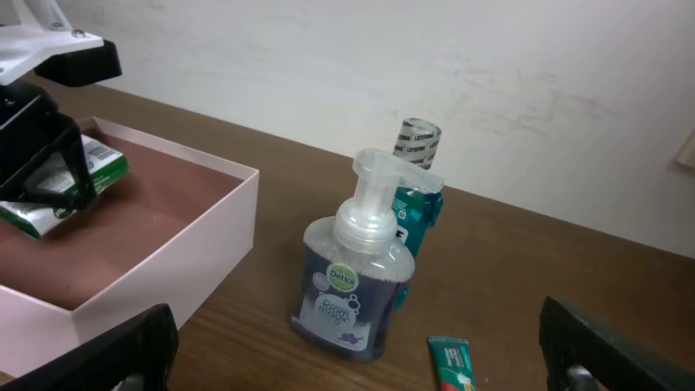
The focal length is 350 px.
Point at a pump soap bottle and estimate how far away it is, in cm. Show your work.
Pixel: (361, 264)
Edges: (306, 232), (412, 273)
Apparent span = sqrt((412 - 306)^2 + (273 - 232)^2) = 114 px
True span ≈ 8.0 cm
Depth = focal length * true span / apparent span = 350 * 8.0 / 114 = 24.6 cm
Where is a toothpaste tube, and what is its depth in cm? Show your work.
Pixel: (447, 347)
Edges: (436, 365), (469, 360)
Apparent span = sqrt((469 - 436)^2 + (365 - 360)^2) = 33 px
True span ≈ 2.8 cm
Depth = focal length * true span / apparent span = 350 * 2.8 / 33 = 29.7 cm
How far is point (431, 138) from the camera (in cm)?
26.2
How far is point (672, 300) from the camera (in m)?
0.459
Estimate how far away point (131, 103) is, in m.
0.657
